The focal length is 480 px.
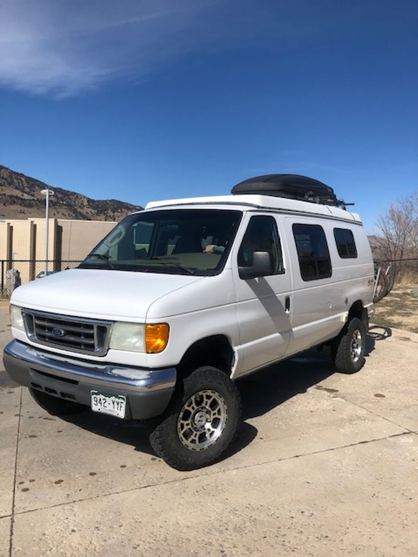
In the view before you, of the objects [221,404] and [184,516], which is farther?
[221,404]

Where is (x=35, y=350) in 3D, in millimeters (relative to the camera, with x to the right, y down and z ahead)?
(-1451, 600, 4023)

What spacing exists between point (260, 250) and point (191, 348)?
134 cm

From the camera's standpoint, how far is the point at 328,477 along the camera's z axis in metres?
3.79

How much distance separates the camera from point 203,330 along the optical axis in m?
3.71

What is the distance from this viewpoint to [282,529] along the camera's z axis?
10.1 feet

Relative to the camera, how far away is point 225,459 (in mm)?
4047

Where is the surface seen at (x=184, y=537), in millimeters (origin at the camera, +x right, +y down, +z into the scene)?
(-151, 1611, 2986)

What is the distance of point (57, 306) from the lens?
3.74m

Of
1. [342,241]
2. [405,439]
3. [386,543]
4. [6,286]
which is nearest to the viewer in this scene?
[386,543]

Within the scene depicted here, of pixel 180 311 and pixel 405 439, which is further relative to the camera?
pixel 405 439

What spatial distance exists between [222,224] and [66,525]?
8.87ft

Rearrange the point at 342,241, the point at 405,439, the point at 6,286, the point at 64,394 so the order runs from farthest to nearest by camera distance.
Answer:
1. the point at 6,286
2. the point at 342,241
3. the point at 405,439
4. the point at 64,394

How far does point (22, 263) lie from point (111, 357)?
3125cm

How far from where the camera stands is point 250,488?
3574 mm

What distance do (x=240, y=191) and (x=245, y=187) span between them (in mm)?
102

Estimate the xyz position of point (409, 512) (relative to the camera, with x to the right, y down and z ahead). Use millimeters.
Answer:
(1384, 1617, 3318)

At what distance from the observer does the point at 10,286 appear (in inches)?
618

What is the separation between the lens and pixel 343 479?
3.77 metres

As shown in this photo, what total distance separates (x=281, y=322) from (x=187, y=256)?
1.20m

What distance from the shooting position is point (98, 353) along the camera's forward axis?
3.52 m

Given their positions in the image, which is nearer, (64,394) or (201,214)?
(64,394)

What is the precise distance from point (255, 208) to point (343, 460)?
240 centimetres
